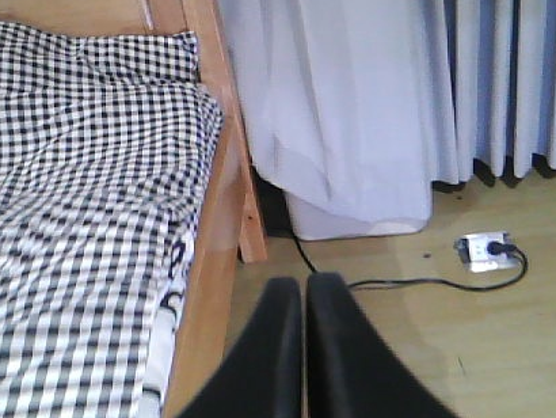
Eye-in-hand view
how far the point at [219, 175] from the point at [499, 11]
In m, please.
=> It's about 0.769 m.
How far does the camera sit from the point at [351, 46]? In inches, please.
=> 55.9 in or so.
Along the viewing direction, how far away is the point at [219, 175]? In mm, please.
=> It's 1206 mm away.
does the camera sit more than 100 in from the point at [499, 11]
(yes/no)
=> No.
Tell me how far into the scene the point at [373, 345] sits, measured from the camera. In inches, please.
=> It's 3.7 in away.
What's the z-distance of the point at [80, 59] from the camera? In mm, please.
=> Roughly 1285 mm.
